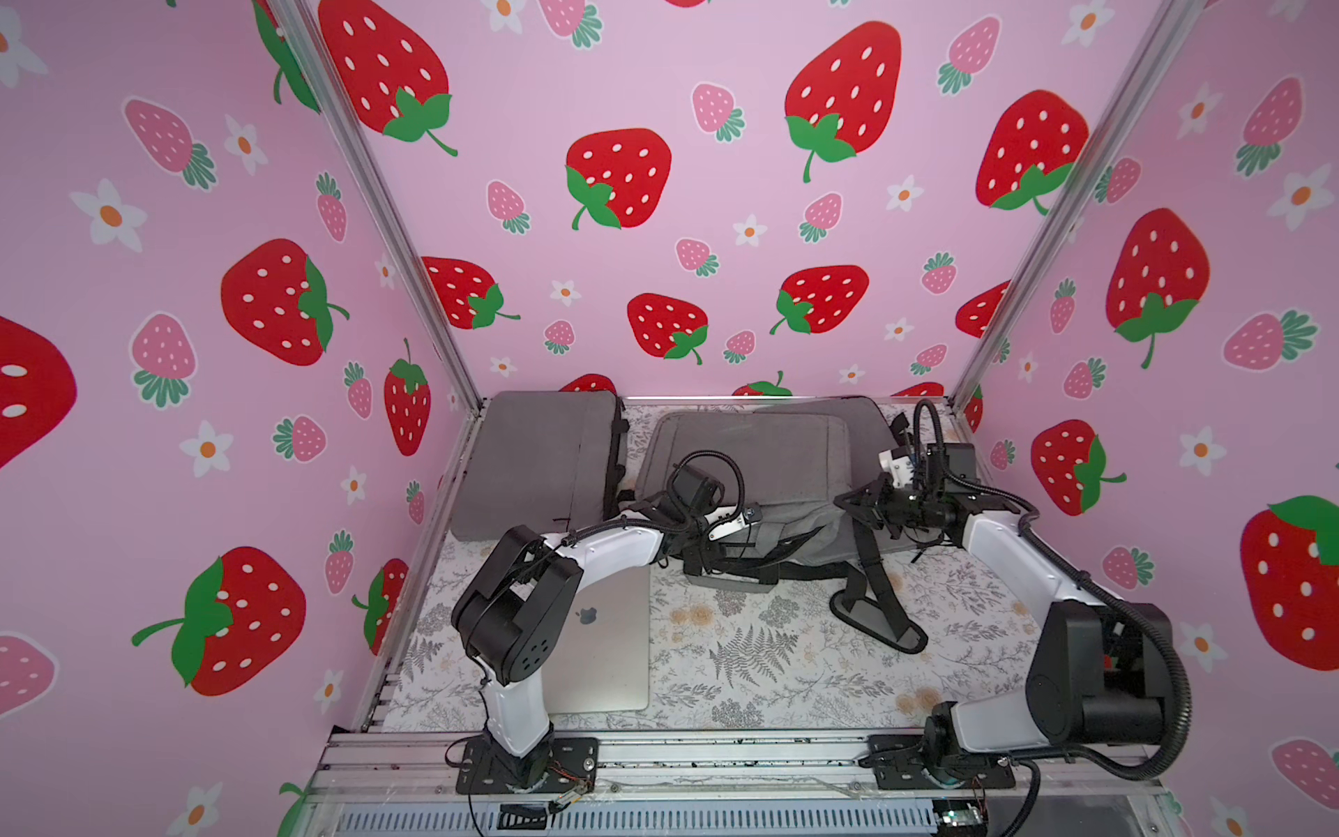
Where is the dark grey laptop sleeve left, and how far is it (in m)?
(528, 443), 1.201 m
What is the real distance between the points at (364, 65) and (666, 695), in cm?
106.6
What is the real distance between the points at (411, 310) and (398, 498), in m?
0.376
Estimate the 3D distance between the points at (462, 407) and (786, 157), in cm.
90.3
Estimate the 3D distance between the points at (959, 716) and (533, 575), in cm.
56.1
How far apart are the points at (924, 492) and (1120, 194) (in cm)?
57.9
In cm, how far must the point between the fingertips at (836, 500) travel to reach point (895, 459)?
11.8
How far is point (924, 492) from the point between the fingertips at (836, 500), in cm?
15.0
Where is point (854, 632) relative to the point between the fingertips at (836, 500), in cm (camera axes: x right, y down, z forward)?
3.4, 23.0, 0.8
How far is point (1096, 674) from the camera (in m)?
0.440
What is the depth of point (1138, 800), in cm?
72.8
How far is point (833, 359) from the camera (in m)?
1.190
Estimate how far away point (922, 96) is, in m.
0.786
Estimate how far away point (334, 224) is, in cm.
79.2
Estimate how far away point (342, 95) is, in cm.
76.6
